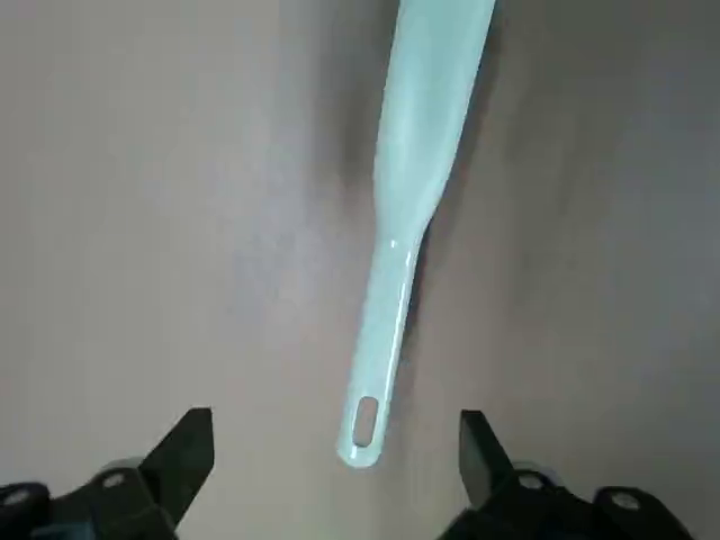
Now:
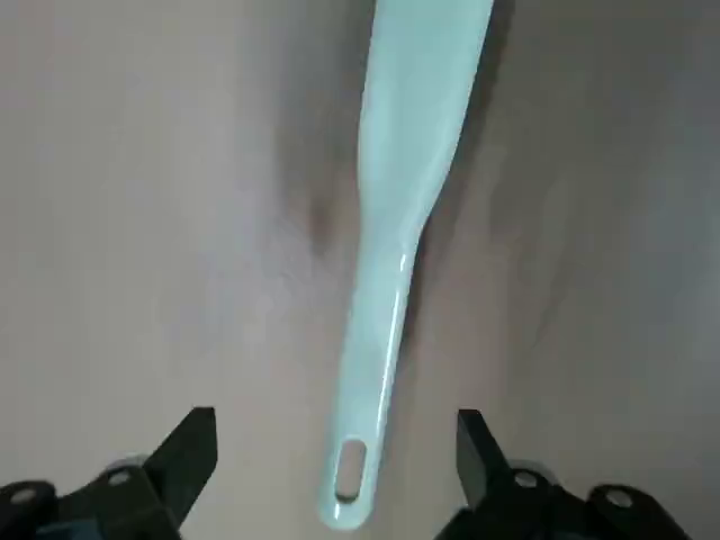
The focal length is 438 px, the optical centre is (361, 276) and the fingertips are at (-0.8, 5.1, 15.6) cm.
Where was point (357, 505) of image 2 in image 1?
[370, 448]
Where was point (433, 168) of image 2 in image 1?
[436, 178]
